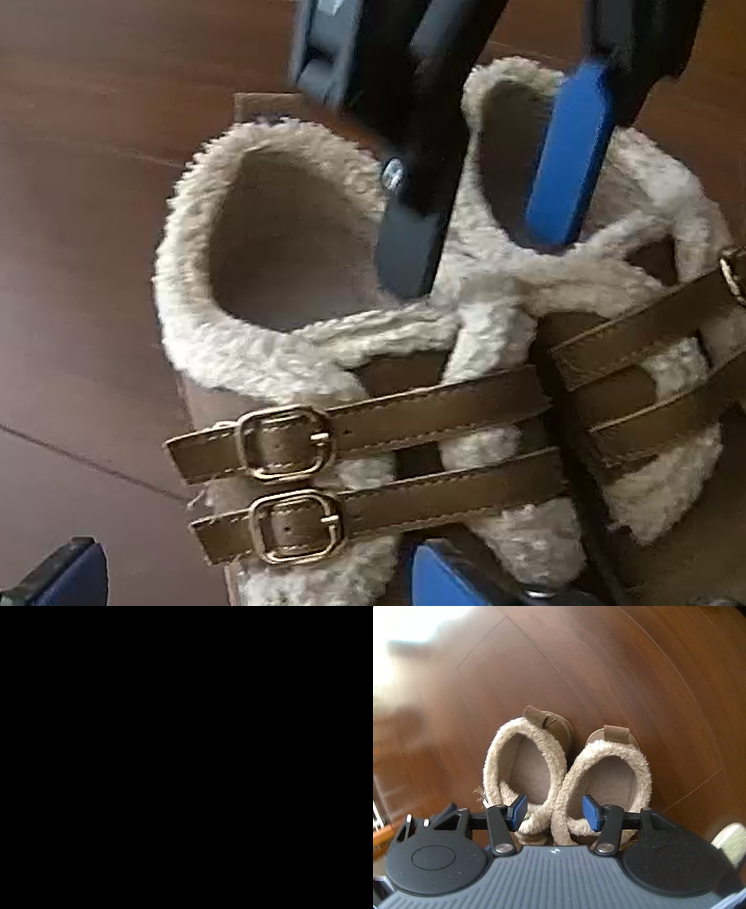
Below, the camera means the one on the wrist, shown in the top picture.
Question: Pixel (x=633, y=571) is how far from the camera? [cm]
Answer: 19.6

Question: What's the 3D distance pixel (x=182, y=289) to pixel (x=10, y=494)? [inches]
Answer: 5.2

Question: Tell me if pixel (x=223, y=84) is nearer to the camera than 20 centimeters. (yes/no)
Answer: No

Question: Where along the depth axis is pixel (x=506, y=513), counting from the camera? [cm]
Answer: 18.2

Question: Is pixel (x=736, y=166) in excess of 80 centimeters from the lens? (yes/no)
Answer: No

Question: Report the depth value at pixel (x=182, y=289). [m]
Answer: 0.202

